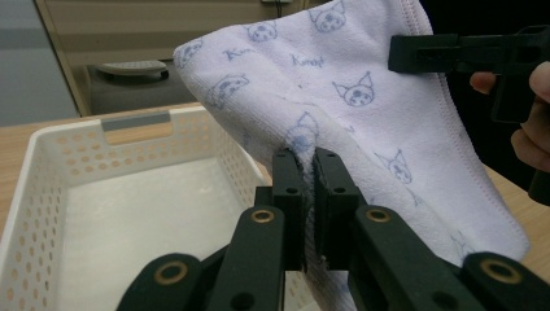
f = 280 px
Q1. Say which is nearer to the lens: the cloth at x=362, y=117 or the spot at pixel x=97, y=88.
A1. The cloth at x=362, y=117 is in front.

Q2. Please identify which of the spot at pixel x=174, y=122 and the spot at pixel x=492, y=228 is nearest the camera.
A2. The spot at pixel x=492, y=228 is closest.

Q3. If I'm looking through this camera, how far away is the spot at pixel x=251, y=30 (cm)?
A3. I'd say 18.0 cm.

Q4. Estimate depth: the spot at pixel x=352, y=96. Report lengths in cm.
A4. Close to 18.3 cm.

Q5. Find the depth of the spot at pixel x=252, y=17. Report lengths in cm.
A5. 145.6 cm, roughly.

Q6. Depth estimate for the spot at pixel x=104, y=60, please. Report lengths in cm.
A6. I'd say 126.4 cm.

